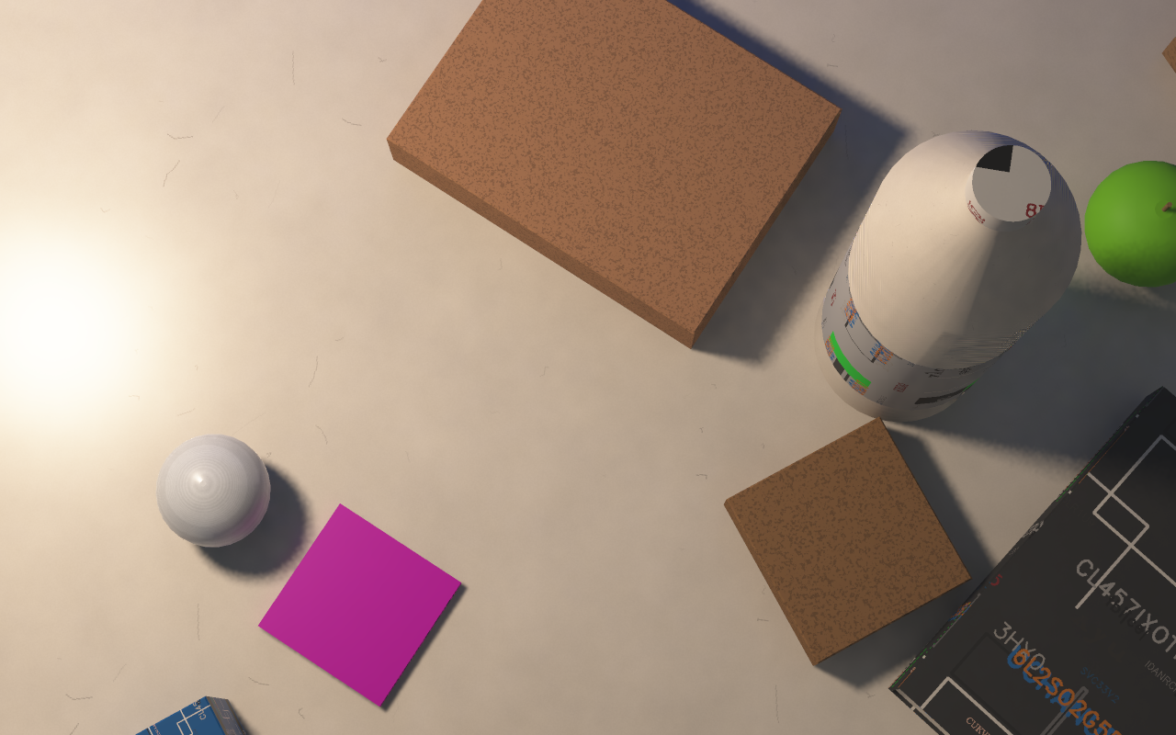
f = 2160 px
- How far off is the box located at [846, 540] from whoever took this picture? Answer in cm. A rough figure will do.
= 108
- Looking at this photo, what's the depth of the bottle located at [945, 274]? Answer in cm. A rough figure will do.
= 87
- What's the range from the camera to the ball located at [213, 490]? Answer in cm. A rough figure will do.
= 106
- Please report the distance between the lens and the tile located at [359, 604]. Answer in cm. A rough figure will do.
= 110
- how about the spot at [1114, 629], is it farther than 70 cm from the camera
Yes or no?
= Yes.
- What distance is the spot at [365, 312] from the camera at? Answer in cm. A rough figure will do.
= 113
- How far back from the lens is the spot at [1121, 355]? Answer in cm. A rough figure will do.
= 112
